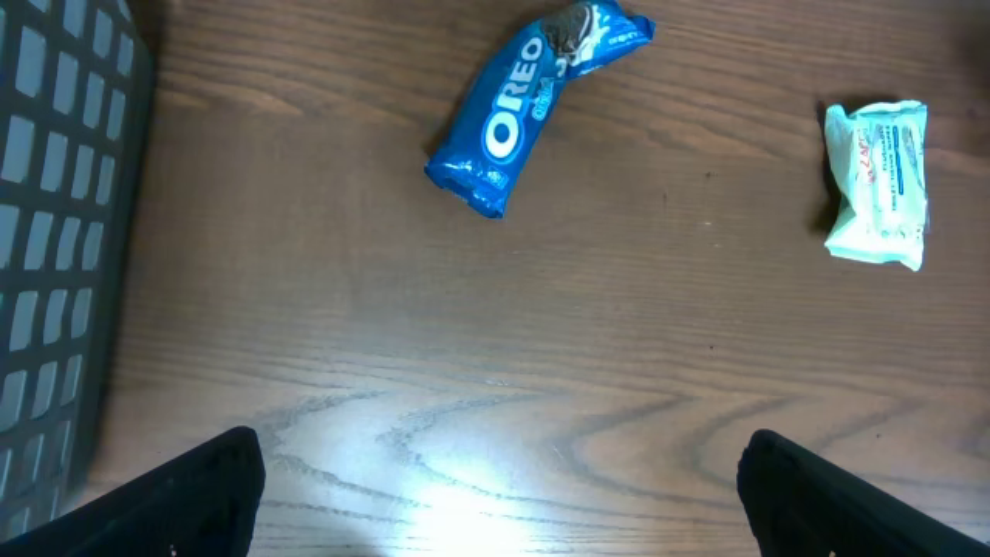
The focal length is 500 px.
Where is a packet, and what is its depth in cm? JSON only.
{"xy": [874, 136], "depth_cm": 36.7}
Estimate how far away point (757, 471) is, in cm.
9.0
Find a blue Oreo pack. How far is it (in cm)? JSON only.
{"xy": [585, 36], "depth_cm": 31.7}
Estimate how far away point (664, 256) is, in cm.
37.0
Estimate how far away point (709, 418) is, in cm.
37.4
